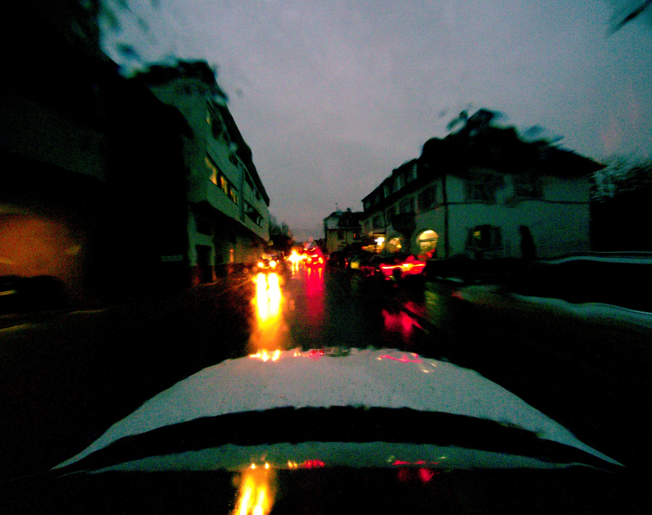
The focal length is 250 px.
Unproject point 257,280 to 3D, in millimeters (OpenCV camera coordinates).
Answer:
(-6517, 2147, 23723)

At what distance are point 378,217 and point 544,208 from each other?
1642cm

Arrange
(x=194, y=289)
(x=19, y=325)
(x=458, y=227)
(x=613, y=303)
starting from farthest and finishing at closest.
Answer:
(x=458, y=227)
(x=194, y=289)
(x=19, y=325)
(x=613, y=303)

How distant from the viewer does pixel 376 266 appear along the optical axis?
34.1 feet

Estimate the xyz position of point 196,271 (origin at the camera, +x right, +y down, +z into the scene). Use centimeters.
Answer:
(-683, 70, 1329)

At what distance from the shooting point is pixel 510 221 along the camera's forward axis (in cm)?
1839

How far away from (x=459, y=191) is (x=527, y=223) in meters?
5.87

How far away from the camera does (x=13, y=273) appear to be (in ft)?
26.7

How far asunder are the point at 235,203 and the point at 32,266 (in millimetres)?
11729

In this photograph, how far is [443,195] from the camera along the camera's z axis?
18236 mm

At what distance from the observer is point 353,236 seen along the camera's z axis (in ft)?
167

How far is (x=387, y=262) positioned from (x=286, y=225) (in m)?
37.8

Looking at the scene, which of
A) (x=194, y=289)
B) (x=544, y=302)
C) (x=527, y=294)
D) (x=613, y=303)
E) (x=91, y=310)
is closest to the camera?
(x=613, y=303)

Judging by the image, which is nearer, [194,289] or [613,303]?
[613,303]

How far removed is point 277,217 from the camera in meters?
45.2

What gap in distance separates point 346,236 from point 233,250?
3212 centimetres

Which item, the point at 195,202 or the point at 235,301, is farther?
the point at 235,301

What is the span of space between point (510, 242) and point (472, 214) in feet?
11.8

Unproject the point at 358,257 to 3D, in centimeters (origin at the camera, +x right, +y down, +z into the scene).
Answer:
(239, -4, 1916)

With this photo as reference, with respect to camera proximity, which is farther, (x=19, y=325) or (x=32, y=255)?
(x=32, y=255)

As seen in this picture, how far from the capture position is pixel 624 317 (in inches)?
81.5

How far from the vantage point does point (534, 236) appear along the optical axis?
18859mm

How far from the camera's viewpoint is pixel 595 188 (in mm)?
24040
